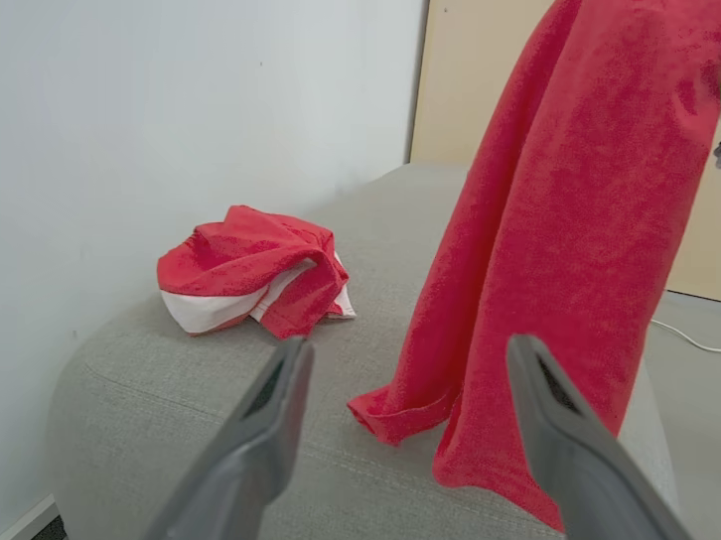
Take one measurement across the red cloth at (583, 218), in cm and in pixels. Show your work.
Real size ≈ 11.3 cm
Endpoints: (473, 165), (672, 262)
Apparent size = √((672 - 473)² + (262 - 165)²) = 221 px
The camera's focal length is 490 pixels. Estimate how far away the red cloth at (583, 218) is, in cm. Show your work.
Depth = focal length × real size / apparent size = 490 × 11.3 / 221 = 25.1 cm
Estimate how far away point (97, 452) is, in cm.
43.6
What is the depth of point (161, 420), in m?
0.41
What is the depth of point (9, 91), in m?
0.44
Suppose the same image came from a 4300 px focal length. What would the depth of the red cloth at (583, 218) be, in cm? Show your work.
Depth = focal length × real size / apparent size = 4300 × 11.3 / 221 = 219.9 cm
